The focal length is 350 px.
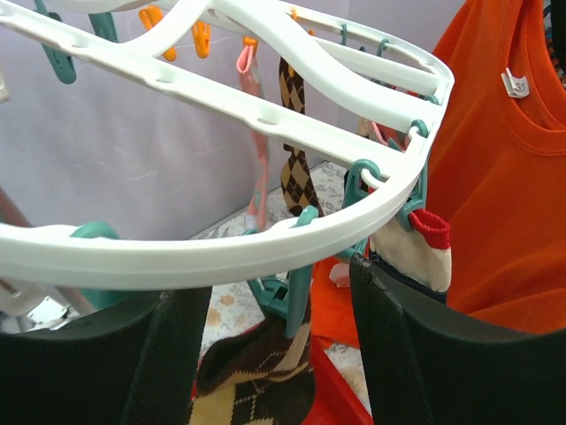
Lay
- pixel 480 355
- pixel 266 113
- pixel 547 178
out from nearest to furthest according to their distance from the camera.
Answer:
1. pixel 480 355
2. pixel 266 113
3. pixel 547 178

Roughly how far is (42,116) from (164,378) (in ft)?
1.619

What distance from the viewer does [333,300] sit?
574 millimetres

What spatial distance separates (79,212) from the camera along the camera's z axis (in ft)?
1.833

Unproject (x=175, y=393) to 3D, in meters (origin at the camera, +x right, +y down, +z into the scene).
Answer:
(-0.032, 0.052, 0.101)

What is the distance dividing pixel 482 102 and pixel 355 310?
1.160 feet

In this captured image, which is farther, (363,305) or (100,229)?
(363,305)

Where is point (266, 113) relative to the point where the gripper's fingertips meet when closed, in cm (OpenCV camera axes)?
(-0.6, -6.5, 0.5)

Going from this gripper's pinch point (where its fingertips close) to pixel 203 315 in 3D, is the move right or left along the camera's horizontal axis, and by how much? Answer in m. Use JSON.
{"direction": "left", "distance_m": 0.030}

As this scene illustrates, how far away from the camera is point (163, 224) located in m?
0.675

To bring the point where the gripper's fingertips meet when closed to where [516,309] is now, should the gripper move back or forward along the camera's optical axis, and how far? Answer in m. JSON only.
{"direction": "forward", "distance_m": 0.120}

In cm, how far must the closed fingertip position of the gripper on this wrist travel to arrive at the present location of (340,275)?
44.8

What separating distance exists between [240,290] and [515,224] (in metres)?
0.427

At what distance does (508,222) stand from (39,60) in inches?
21.69

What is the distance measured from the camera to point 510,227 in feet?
1.019

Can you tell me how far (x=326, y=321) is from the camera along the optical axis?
0.547 metres

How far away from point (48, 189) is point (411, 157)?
1.774 feet

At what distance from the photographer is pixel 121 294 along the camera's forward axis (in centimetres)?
9.6

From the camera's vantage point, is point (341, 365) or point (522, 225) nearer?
point (522, 225)

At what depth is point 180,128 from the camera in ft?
1.934

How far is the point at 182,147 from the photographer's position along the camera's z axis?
2.006 ft

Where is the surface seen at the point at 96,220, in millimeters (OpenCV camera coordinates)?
(-317, 6, 586)

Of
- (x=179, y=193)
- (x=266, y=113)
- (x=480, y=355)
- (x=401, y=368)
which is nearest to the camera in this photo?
(x=480, y=355)

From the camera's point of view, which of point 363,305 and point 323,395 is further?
point 323,395

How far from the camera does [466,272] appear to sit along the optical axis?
38.1cm

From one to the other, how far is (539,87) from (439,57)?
210 mm

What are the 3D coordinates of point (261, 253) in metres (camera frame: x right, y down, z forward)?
(-0.006, 0.011, 0.103)
